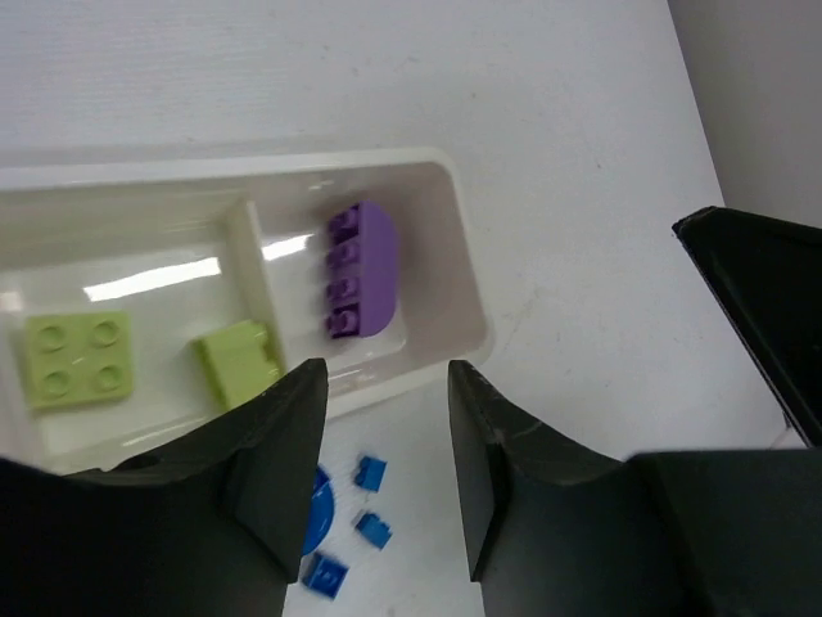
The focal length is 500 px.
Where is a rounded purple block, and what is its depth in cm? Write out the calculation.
Pixel: (361, 270)
Endpoints: (362, 201), (362, 337)
Span in the image = 337 - 201 = 136 px
Physical span ≈ 6.2 cm
Depth = focal length * physical span / span in the image = 500 * 6.2 / 136 = 22.8 cm
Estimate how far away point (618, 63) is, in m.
0.417
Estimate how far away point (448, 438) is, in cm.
28.6
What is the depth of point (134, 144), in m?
0.215
